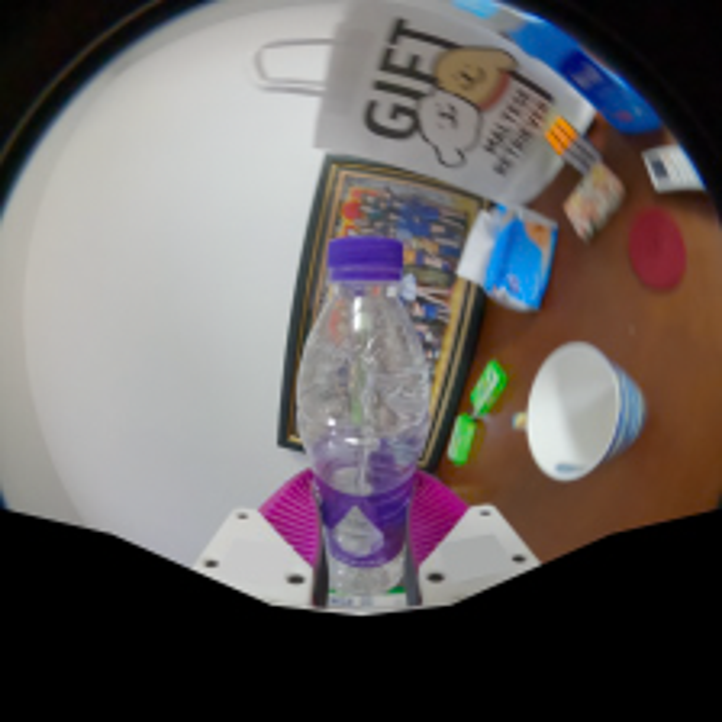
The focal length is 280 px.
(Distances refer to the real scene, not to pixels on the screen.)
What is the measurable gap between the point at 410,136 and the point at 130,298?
70.6 cm

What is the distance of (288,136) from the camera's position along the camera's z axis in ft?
1.471

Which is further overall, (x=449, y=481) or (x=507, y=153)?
(x=449, y=481)

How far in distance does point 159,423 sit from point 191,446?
0.371 ft

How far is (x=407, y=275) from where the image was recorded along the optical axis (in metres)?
0.480

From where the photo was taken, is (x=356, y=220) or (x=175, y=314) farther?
(x=175, y=314)

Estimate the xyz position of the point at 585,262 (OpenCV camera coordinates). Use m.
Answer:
(0.265, -0.115, 0.239)

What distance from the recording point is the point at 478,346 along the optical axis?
48.6 cm

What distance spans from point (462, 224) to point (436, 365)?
0.889 feet

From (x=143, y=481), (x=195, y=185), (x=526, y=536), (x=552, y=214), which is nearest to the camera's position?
(x=526, y=536)

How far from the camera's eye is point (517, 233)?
0.987ft

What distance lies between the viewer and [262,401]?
58.9 centimetres

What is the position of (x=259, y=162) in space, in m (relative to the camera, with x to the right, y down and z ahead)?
(-0.221, -0.421, 0.461)

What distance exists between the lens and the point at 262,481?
64.7 cm

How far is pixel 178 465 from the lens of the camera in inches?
24.66

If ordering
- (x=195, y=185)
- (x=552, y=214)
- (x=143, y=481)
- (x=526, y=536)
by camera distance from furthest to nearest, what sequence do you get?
(x=143, y=481)
(x=195, y=185)
(x=552, y=214)
(x=526, y=536)

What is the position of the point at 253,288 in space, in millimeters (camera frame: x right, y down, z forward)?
(-222, -144, 529)

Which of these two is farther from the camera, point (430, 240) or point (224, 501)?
point (224, 501)

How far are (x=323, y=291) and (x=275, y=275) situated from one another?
0.112 metres

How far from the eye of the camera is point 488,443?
1.318 feet

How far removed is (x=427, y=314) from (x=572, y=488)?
0.373 m

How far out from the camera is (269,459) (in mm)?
629

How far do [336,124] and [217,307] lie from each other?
0.428 metres
